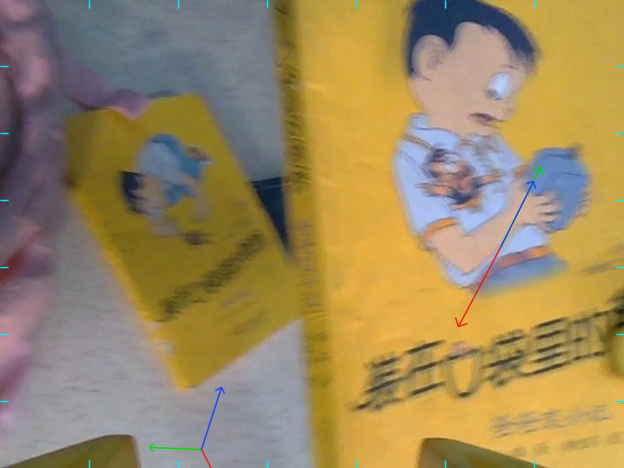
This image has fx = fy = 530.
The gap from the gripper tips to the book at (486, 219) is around 11.4cm.
